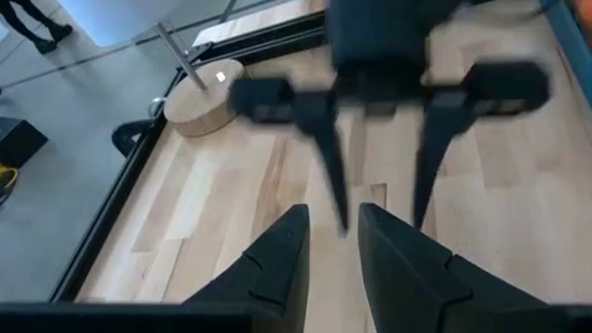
Tell me: the spot at (531, 98) or the spot at (100, 91), which is nearer the camera?
Answer: I'd say the spot at (531, 98).
What distance separates the spot at (117, 287) from the camera? Report lengths in cm.
Answer: Roughly 45.6 centimetres from the viewpoint.
From the camera's point of view, how much farther is the spot at (76, 46) than the spot at (72, 129)? Report lengths in cm.
Answer: The gap is 131.2 centimetres.
what is distance of the spot at (271, 139) to the camera
Report lengths in cm.
Answer: 51.5 centimetres from the camera.
the depth at the spot at (562, 251)? Report lengths in cm.
Answer: Roughly 29.6 centimetres from the viewpoint.
